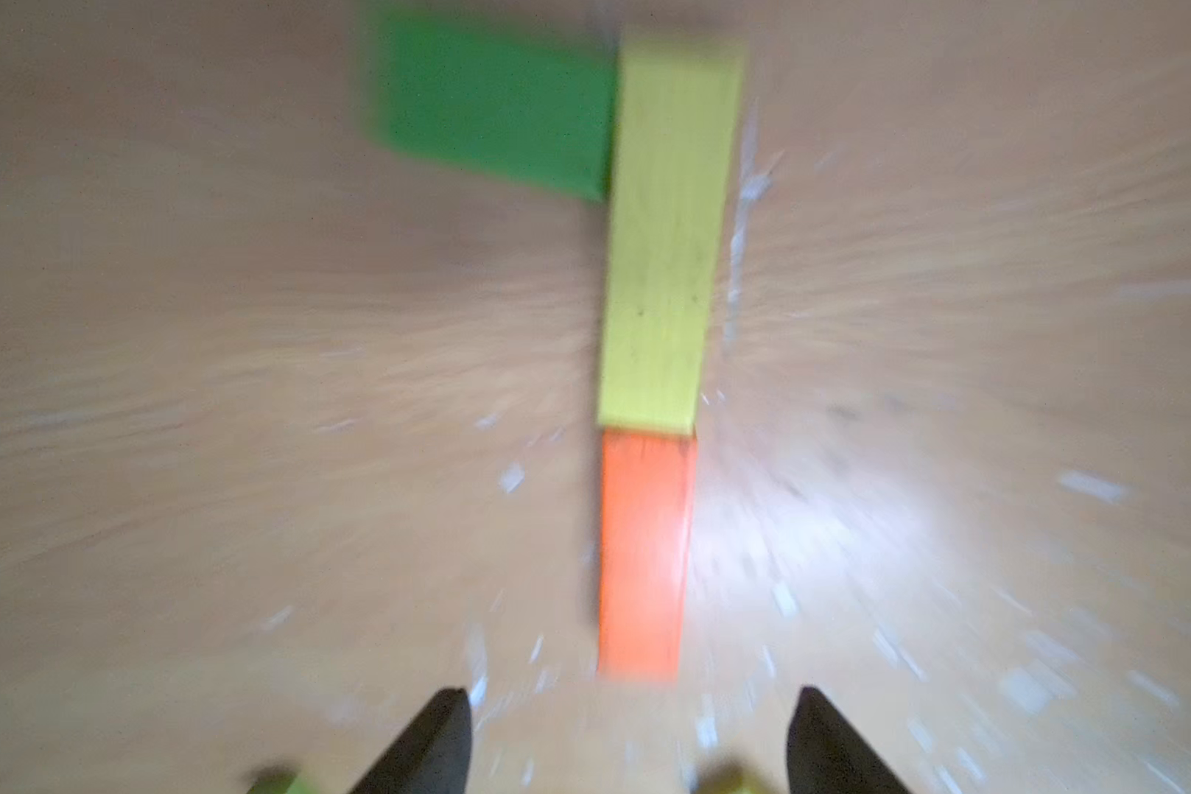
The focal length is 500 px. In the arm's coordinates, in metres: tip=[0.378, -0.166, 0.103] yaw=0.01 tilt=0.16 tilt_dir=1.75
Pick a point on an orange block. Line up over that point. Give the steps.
Orange block: pixel (648, 463)
Where the gripper would land: (623, 518)
Error right in the image ≈ 0.008 m
Error up in the image ≈ 0.019 m
Image right, in the arm's axes = (cos(yaw), sin(yaw)) = (cos(0.01), sin(0.01)) = (1.000, 0.010)
Image up, in the arm's axes = (-sin(yaw), cos(yaw)) = (-0.010, 1.000)
Move = error right × image right + error up × image up = 0.008 × (1.000, 0.010) + 0.019 × (-0.010, 1.000) = (0.008, 0.019) m
New position = tip + move = (0.378, -0.166) + (0.008, 0.019) = (0.386, -0.147) m
Distance to move = √(0.008² + 0.019²) = 0.021 m
Lined up before the move (within 0.02 m)? 0.021 ≥ 0.02, so no
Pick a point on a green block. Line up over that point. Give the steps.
Green block: pixel (491, 102)
Where the gripper would land: (623, 518)
Error right in the image ≈ -0.035 m
Error up in the image ≈ 0.116 m
Image right, in the arm's axes = (cos(yaw), sin(yaw)) = (cos(0.01), sin(0.01)) = (1.000, 0.010)
Image up, in the arm's axes = (-sin(yaw), cos(yaw)) = (-0.010, 1.000)
Move = error right × image right + error up × image up = -0.035 × (1.000, 0.010) + 0.116 × (-0.010, 1.000) = (-0.036, 0.116) m
New position = tip + move = (0.378, -0.166) + (-0.036, 0.116) = (0.342, -0.050) m
Distance to move = √((-0.036)² + 0.116²) = 0.121 m
Lined up before the move (within 0.02 m)? 0.121 ≥ 0.02, so no
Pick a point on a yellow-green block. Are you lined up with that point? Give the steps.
Yellow-green block: pixel (677, 80)
Where the gripper would land: (623, 518)
Error right in the image ≈ 0.015 m
Error up in the image ≈ 0.120 m
Image right, in the arm's axes = (cos(yaw), sin(yaw)) = (cos(0.01), sin(0.01)) = (1.000, 0.010)
Image up, in the arm's axes = (-sin(yaw), cos(yaw)) = (-0.010, 1.000)
Move = error right × image right + error up × image up = 0.015 × (1.000, 0.010) + 0.120 × (-0.010, 1.000) = (0.014, 0.120) m
New position = tip + move = (0.378, -0.166) + (0.014, 0.120) = (0.392, -0.046) m
Distance to move = √(0.014² + 0.120²) = 0.121 m
Lined up (within 0.02 m)? 0.121 ≥ 0.02, so no
